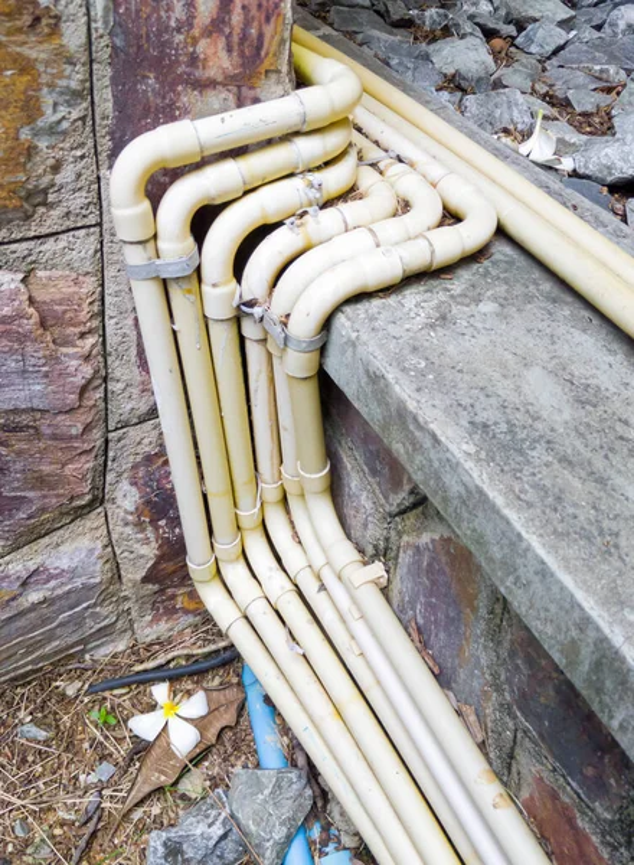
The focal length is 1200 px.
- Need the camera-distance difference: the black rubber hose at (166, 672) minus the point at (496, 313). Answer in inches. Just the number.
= 15.8
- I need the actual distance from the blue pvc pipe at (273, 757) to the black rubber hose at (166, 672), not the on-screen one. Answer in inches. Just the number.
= 6.2
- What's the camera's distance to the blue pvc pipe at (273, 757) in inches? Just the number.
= 48.7
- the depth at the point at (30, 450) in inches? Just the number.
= 42.1
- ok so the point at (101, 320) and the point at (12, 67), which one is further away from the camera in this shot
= point at (101, 320)
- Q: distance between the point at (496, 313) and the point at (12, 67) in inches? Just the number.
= 15.7
